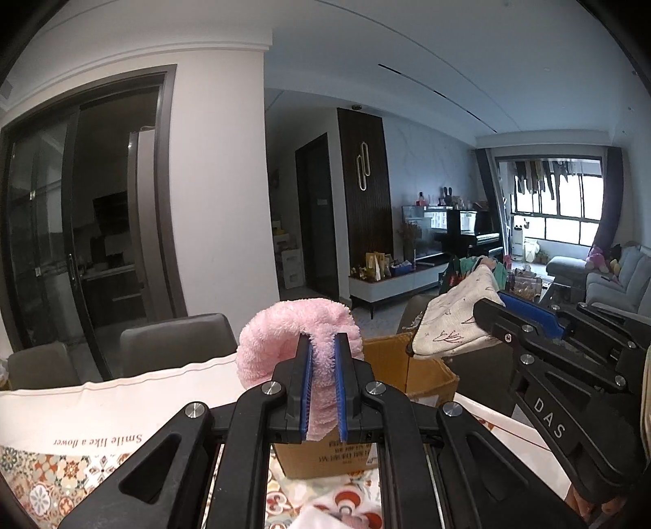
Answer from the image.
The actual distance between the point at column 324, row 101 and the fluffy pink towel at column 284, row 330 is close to 2.81 meters.
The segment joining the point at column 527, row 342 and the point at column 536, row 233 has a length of 5.55 meters.
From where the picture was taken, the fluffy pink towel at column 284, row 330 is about 0.12 meters away.
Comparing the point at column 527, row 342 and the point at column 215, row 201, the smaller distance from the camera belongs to the point at column 527, row 342.
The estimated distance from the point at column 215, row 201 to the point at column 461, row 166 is 4.07 meters.
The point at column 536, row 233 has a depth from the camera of 3.61 meters.
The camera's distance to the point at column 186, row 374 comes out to 0.54 meters.
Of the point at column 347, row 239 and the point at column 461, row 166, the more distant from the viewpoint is the point at column 461, row 166.
